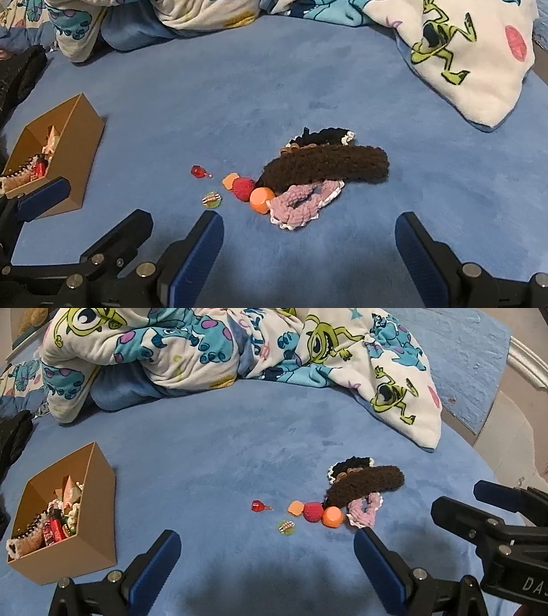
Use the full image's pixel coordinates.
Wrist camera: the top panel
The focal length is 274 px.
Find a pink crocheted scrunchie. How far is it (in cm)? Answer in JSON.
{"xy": [304, 203], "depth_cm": 24.5}
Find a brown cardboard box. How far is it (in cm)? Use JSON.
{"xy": [75, 143], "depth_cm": 30.0}
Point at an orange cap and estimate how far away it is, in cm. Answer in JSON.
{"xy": [261, 199], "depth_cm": 25.4}
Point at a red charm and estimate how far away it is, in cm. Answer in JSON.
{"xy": [197, 171], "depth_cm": 29.7}
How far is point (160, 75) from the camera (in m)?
0.469
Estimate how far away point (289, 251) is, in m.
0.232
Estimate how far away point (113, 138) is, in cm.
36.6
